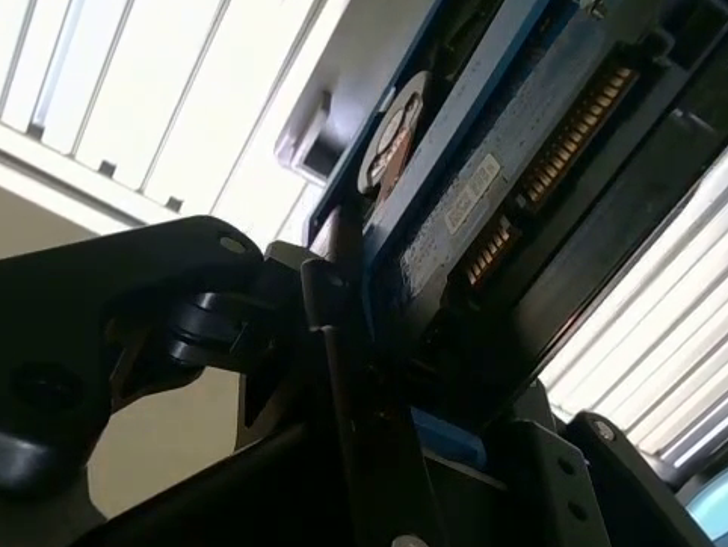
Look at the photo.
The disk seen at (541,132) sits ninety-seven millimetres from the camera.
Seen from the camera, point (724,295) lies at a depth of three hundred eighty-four millimetres.
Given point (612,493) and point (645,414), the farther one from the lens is point (645,414).
